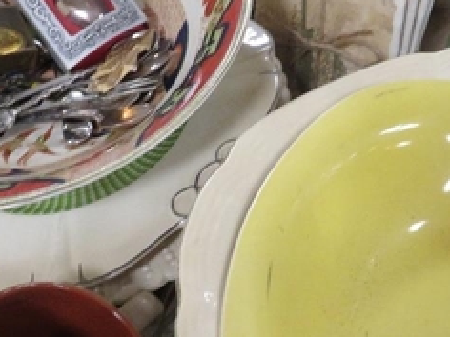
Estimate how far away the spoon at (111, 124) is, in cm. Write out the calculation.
Opposite edges: (62, 138), (154, 107)
Real size across the line of sight ≈ 6.0 cm
Size in the image = √((154 − 62)² + (138 − 107)²) = 97 px
Focal length ≈ 760 px
Distance from the camera = focal length × real size / size in the image = 760 × 6.0 / 97 = 47.0 cm
